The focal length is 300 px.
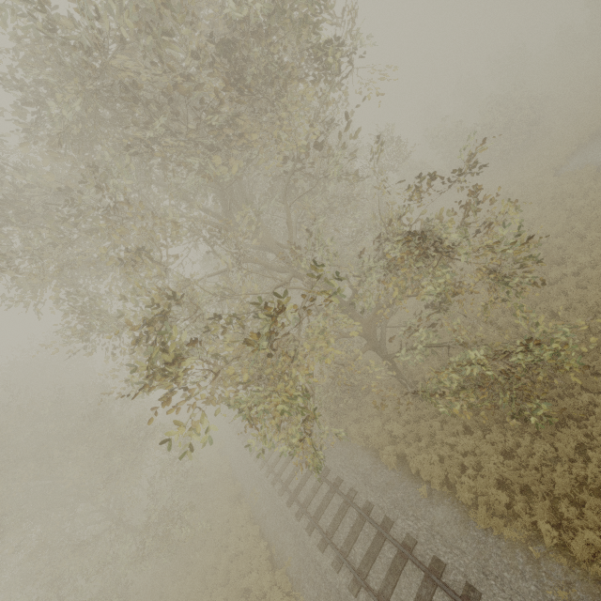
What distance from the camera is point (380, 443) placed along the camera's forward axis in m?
13.5

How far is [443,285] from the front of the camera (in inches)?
332

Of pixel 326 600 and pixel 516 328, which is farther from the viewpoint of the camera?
pixel 516 328

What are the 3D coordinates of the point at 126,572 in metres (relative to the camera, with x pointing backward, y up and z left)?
(-14.45, -13.07, 8.37)

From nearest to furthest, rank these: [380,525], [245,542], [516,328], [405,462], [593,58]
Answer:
[380,525] < [405,462] < [516,328] < [245,542] < [593,58]

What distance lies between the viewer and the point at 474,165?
27.3 ft

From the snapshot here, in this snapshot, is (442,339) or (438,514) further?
(442,339)

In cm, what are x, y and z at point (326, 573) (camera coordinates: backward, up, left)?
(-1086, -986, -93)

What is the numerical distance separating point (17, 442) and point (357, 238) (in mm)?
20191

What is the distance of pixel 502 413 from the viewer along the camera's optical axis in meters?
11.0

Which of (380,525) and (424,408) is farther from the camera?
(424,408)

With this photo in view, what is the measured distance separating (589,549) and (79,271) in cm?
1637

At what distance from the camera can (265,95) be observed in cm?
694

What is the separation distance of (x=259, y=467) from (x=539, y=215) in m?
22.4

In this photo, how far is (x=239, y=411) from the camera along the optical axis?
6012 mm

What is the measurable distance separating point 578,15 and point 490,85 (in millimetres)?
14163

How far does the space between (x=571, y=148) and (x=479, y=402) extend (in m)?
21.8

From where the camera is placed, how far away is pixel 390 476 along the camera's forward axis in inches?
473

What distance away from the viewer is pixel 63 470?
15727 millimetres

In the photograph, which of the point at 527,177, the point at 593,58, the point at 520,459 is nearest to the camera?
the point at 520,459

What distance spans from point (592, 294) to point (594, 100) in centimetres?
2136

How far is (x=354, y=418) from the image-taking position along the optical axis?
1623 cm
